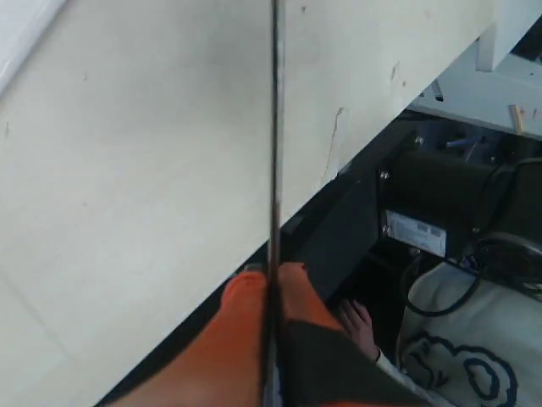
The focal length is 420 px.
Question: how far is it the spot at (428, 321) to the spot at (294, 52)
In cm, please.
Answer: Estimated: 105.3 cm.

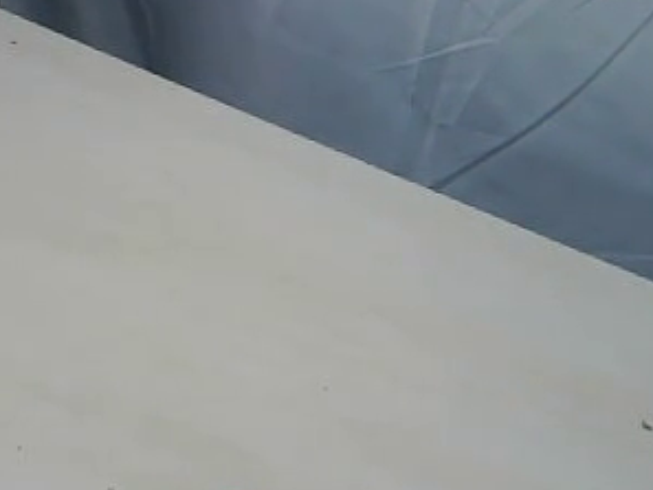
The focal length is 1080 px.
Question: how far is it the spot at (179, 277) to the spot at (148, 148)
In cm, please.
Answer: Estimated: 12.3 cm.

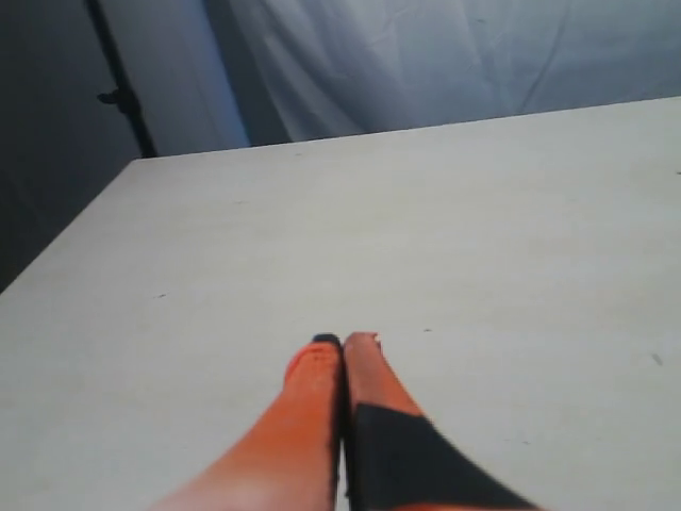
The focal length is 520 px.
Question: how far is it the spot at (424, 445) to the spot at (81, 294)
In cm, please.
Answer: Estimated: 48.7 cm.

